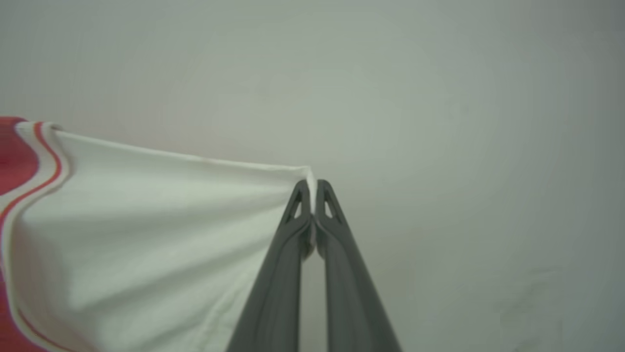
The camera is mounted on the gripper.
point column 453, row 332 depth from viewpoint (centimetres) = 33
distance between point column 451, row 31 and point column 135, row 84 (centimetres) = 36
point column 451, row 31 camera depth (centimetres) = 27
